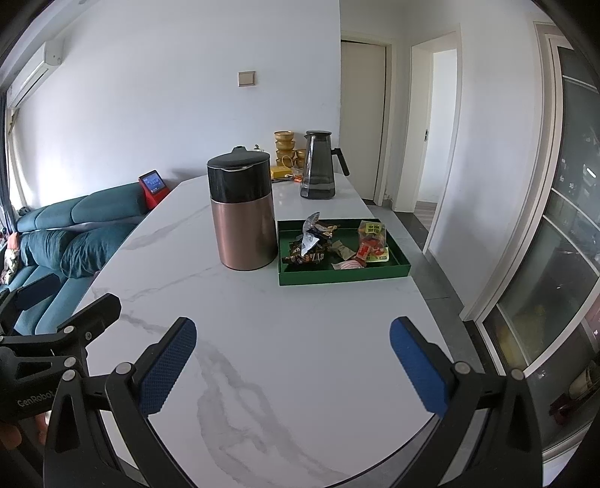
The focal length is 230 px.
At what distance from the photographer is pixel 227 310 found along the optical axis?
0.424 m

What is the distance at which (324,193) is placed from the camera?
83.2 cm

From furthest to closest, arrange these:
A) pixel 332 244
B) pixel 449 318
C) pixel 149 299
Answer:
pixel 449 318 > pixel 332 244 > pixel 149 299

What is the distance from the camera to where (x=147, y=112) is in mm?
972

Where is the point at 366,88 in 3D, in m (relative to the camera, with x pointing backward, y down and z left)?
(-1.936, -1.752, -0.791)

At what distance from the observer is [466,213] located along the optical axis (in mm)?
1240

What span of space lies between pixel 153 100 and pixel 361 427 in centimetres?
159.3

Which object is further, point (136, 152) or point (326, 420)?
point (136, 152)

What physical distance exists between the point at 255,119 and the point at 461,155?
138.5cm

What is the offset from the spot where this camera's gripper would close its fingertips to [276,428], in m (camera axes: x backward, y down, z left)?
(-0.119, 0.205, 0.025)

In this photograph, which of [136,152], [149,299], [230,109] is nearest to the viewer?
[149,299]

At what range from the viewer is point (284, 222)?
63.9cm

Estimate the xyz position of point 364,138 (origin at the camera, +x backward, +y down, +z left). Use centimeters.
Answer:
(-228.8, -126.7, -80.1)

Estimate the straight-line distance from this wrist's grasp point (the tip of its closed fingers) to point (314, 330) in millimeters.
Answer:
282

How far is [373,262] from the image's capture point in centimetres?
52.3

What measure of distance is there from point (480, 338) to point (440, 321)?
0.360 meters

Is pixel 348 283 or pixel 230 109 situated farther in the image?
pixel 230 109

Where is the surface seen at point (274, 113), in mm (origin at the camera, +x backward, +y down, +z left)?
(-1036, -713, 98)

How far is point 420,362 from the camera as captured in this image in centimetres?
7.7

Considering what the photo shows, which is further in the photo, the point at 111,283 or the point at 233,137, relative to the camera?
the point at 233,137

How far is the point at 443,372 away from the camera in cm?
6.4

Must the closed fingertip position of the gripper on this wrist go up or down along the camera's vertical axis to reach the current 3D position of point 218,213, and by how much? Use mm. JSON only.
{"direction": "up", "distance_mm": 115}

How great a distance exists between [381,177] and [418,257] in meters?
1.124

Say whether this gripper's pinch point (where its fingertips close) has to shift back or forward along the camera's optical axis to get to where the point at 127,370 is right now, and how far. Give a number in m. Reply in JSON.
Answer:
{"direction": "back", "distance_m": 0.066}

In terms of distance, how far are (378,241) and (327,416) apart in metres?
0.405

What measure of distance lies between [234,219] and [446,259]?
1690mm

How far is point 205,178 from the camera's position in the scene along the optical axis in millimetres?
1083
